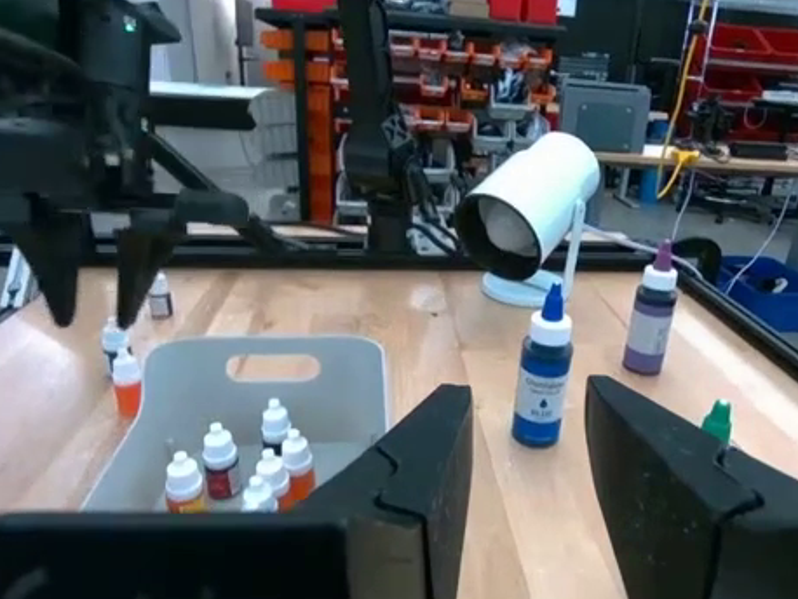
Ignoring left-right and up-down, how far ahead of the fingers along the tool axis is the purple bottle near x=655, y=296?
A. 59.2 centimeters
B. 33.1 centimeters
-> B
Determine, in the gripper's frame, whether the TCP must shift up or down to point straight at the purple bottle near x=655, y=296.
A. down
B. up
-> A
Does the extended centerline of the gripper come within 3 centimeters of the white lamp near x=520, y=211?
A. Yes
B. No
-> B
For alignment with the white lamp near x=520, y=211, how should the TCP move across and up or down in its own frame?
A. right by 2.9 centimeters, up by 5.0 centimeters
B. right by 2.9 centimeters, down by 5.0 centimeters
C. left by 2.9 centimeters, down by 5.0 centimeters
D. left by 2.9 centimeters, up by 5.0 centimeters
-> B
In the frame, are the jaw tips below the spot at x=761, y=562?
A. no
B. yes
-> A
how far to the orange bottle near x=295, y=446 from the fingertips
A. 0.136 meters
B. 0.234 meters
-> B
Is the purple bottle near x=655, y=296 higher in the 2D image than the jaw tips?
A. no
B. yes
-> B
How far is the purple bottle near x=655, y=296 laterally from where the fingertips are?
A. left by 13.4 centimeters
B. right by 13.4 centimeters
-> B
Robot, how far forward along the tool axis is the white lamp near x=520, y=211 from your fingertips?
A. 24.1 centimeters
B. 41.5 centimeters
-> B
